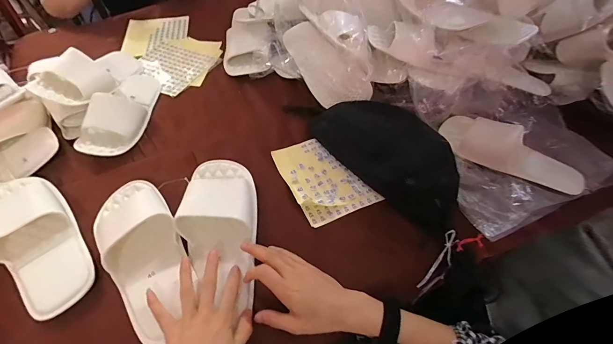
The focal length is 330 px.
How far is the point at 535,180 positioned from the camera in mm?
531

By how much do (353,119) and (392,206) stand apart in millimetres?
161

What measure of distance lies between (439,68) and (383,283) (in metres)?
0.373

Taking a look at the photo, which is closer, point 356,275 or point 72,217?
point 356,275

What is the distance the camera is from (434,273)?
0.474 metres

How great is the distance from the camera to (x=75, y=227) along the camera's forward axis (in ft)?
1.709

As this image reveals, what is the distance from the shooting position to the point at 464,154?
569 mm

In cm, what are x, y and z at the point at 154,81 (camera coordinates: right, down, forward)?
(-33.7, -20.0, 72.6)

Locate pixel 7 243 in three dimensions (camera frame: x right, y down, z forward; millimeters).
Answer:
(-456, 109, 502)

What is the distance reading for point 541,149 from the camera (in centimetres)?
57.5

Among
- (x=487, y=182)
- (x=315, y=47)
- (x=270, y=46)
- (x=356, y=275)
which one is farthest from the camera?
(x=270, y=46)

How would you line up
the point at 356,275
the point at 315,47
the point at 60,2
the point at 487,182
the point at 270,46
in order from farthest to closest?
the point at 60,2
the point at 270,46
the point at 315,47
the point at 487,182
the point at 356,275

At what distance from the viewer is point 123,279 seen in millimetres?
452

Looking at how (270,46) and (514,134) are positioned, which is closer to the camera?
(514,134)

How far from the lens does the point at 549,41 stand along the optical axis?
0.657 m

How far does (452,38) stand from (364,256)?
1.390 ft

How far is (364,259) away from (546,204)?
292mm

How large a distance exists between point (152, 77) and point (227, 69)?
0.541ft

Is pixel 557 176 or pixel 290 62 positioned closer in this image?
pixel 557 176

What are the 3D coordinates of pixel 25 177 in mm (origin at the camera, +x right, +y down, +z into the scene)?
(-480, 10, 562)

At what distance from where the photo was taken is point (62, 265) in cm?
47.6

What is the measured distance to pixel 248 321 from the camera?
1.341ft

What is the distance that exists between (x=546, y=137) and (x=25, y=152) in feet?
3.020
